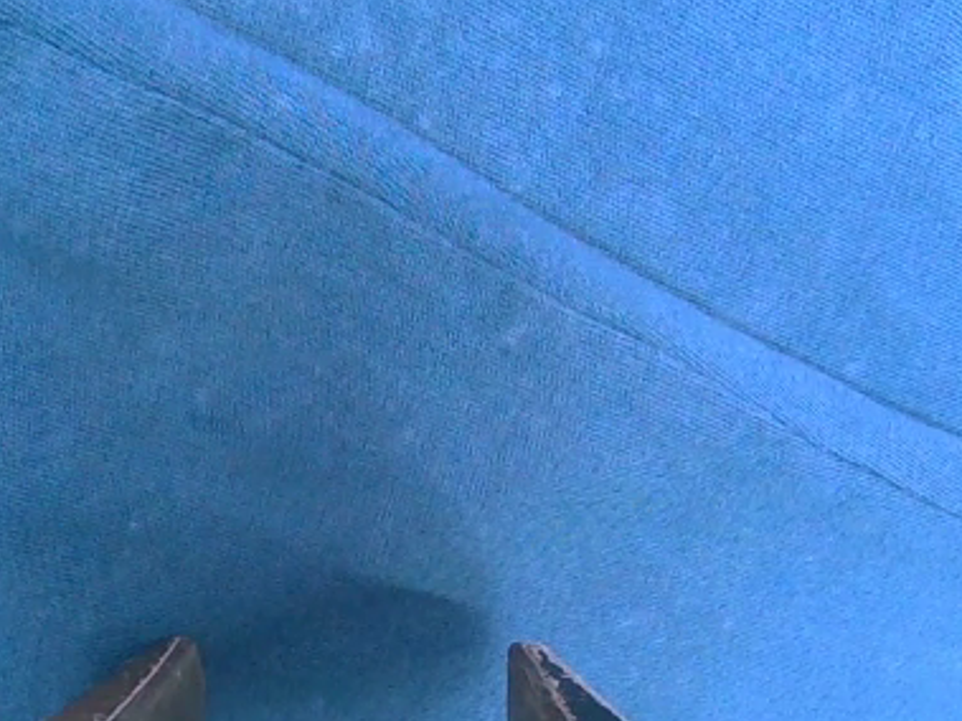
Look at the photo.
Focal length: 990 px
the navy cloth at (364, 288) forward distance from tips along the tool axis: 1.2 inches
the navy cloth at (364, 288) sideways correction: 0.1 inches to the right
